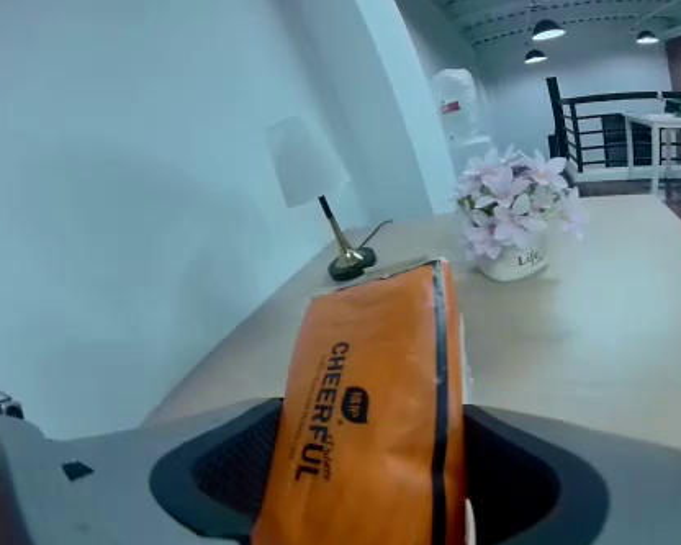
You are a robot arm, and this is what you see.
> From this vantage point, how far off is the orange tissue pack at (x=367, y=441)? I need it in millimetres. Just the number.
87
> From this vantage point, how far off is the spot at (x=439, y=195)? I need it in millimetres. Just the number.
1130
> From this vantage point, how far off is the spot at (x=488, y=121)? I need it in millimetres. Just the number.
3853
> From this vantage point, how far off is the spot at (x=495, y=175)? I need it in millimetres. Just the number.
278
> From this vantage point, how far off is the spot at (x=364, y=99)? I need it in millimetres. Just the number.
933
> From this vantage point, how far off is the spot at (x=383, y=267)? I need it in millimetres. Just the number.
581
